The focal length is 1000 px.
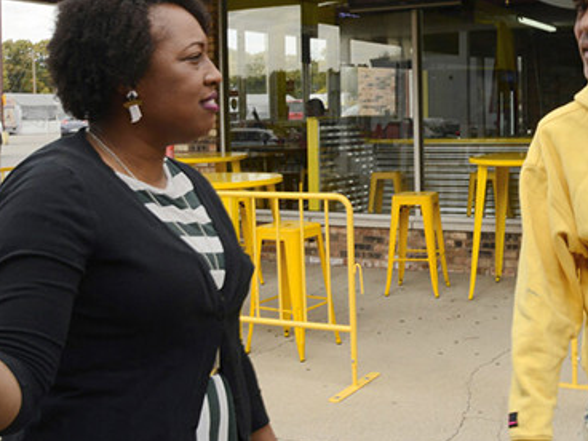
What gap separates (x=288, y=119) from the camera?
1011 centimetres

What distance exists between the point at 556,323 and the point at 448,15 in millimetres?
7223

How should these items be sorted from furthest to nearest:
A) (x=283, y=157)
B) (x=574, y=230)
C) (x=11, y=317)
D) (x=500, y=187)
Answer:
(x=283, y=157)
(x=500, y=187)
(x=574, y=230)
(x=11, y=317)

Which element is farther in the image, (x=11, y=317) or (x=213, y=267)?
(x=213, y=267)

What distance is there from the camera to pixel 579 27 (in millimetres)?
2115

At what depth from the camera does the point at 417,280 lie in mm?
8624

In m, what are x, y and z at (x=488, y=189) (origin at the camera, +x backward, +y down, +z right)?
(-8.99, -0.28, 1.77)

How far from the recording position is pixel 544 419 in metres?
2.06

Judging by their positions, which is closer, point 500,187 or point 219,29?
point 500,187

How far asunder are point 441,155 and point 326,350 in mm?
3259

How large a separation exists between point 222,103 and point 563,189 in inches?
332

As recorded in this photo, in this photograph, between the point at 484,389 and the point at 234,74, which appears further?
the point at 234,74

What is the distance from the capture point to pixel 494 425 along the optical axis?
4920mm

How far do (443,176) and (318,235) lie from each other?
2.67 metres

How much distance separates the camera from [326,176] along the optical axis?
983cm

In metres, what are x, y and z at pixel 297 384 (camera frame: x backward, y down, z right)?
(-5.83, 0.95, 0.03)

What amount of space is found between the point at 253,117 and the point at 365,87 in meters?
1.38

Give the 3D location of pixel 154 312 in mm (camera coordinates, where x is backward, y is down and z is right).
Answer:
(-1696, 153, -232)

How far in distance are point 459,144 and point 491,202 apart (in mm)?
608

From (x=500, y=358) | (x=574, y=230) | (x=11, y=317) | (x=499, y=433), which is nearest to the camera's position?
(x=11, y=317)

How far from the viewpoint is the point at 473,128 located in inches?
354

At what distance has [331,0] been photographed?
31.6ft

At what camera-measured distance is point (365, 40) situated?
9.52 meters
